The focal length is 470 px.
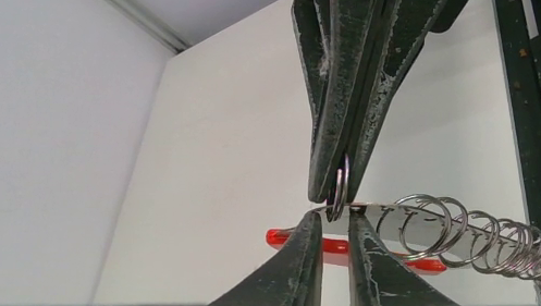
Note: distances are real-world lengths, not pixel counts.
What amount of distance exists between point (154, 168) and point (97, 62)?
241mm

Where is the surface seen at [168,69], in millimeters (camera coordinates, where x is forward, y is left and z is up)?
(1061, 216, 181)

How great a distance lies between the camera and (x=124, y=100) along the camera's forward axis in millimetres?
983

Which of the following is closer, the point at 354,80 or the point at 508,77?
the point at 354,80

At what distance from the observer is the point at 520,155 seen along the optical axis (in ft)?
1.43

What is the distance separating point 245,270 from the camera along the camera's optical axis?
24.19 inches

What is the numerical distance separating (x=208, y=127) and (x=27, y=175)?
29.1 centimetres

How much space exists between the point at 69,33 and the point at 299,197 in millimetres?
585

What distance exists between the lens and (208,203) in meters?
0.73

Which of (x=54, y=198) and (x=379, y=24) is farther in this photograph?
(x=54, y=198)

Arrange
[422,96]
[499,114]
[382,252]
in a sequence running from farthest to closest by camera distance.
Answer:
[422,96], [499,114], [382,252]

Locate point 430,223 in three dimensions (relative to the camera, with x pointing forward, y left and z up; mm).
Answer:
(150, -53, -24)

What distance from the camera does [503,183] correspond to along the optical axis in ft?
1.42

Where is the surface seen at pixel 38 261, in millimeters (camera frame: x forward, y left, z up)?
(781, 356, -171)

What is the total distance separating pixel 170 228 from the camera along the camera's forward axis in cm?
77.1

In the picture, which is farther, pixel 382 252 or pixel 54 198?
pixel 54 198

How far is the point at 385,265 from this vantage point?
0.314 feet

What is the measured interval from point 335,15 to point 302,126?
55.4 cm

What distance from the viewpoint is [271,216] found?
0.63 meters

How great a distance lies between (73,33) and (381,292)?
964 mm

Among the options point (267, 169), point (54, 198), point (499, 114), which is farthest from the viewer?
point (54, 198)

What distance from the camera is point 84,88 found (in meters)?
0.92

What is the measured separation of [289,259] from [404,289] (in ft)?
0.10
